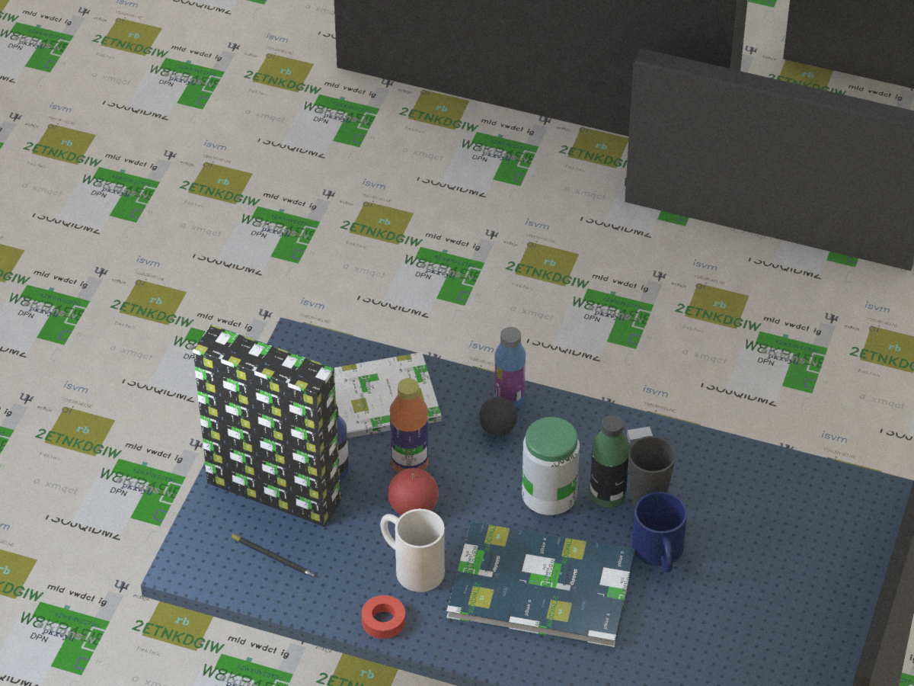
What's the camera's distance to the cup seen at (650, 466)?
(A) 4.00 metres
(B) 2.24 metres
A

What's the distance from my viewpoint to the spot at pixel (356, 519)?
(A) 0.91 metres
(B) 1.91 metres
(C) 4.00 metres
C

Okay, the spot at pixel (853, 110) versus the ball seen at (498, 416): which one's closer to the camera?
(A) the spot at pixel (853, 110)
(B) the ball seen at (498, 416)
B

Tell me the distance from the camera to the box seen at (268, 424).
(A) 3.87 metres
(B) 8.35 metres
A

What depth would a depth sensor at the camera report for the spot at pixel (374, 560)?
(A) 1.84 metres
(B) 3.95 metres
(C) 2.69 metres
B

